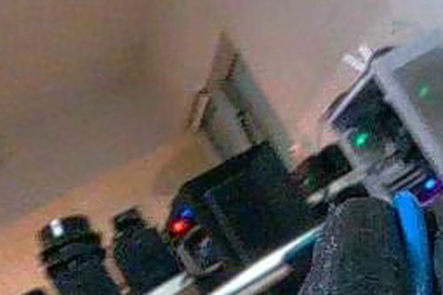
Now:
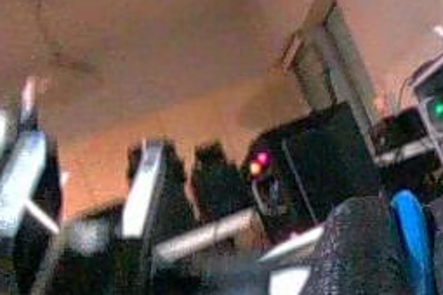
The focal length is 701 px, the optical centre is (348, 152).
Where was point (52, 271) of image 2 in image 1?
moved
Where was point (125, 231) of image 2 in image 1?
moved
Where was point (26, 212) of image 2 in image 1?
moved
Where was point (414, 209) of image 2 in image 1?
on the gripper
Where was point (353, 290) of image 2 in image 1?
on the gripper
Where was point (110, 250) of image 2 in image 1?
moved
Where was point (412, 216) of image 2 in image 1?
on the gripper
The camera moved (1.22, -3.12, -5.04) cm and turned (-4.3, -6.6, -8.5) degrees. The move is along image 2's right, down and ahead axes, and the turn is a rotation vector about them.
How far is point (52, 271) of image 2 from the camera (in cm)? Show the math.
Match in image 1: it moved, so can't triangulate
Depth ≈ 24.5 cm
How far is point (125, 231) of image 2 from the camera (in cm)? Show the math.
Match in image 1: it moved, so can't triangulate
Depth ≈ 26.7 cm
